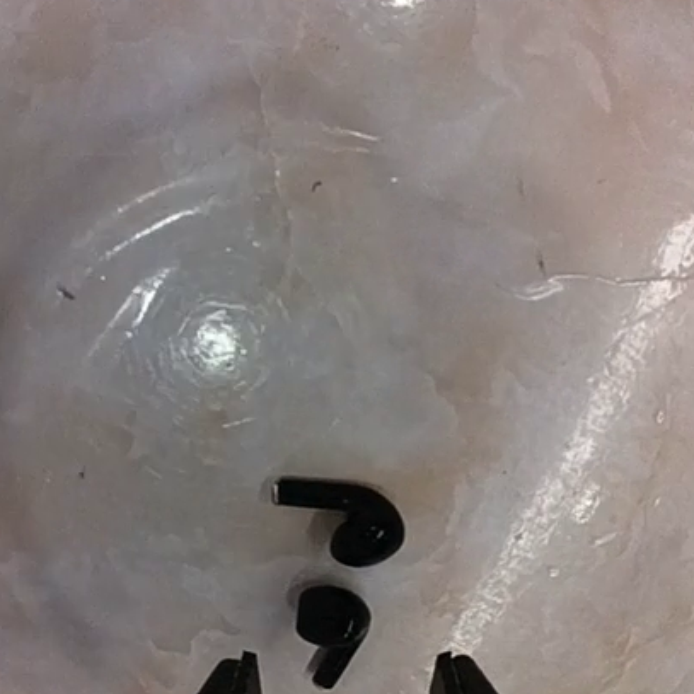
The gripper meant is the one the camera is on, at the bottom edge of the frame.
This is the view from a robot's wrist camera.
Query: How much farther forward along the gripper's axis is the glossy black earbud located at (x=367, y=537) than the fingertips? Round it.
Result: ~4 cm
